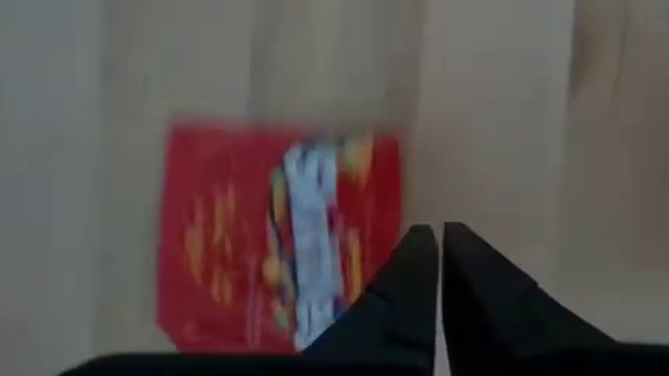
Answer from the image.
- Quick one: depth of the red candy packet at (278, 235) (centimeters)? Number only.
= 14.1
- distance from camera to point (56, 100) (centimeters)? Number only.
= 15.6
- Tell me how far into the scene point (444, 211) sits, measured from the camera. I need it in centimeters. Number only.
= 14.4
- Has point (261, 182) got more than 8.3 cm of space between it and the camera? (Y/N)
= Y
- Give the depth of point (165, 171) relative to the camera. I need it in centimeters. Number only.
= 15.1
